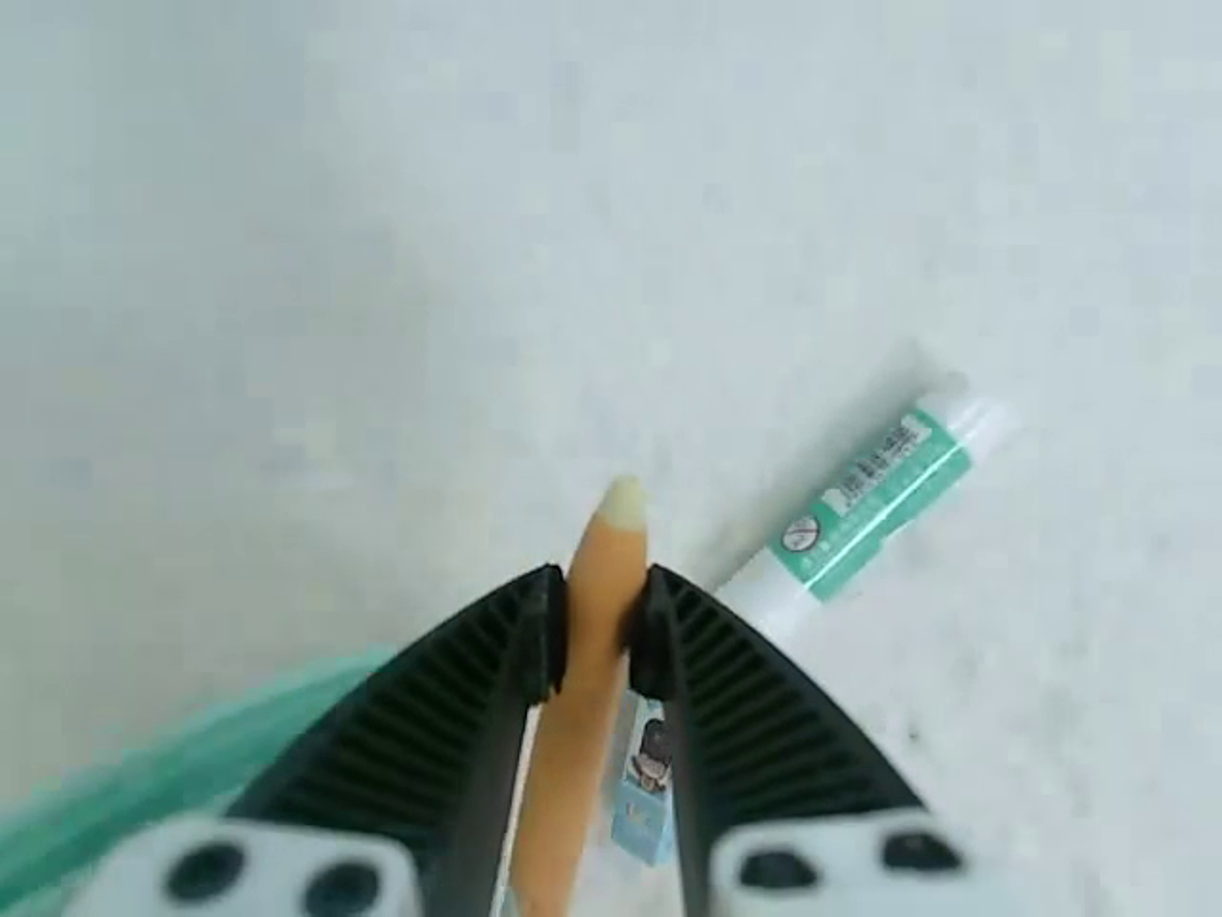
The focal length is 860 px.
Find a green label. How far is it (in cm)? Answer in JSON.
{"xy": [884, 488], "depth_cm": 21.5}
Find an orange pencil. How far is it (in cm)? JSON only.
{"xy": [608, 562], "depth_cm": 12.7}
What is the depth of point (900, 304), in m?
0.223
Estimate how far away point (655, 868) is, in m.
0.234
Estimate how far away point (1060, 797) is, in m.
0.238
